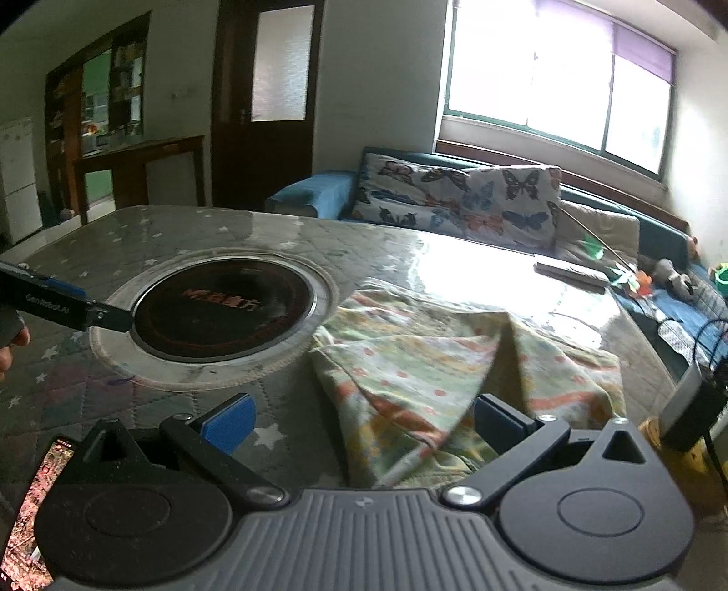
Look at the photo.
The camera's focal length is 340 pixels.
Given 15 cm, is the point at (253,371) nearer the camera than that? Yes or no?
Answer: No
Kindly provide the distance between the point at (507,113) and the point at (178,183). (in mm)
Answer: 2744
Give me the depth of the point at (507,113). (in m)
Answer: 2.179
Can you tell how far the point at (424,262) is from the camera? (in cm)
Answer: 52.9
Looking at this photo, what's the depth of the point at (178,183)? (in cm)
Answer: 235.0
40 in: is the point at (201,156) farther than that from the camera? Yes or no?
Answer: Yes
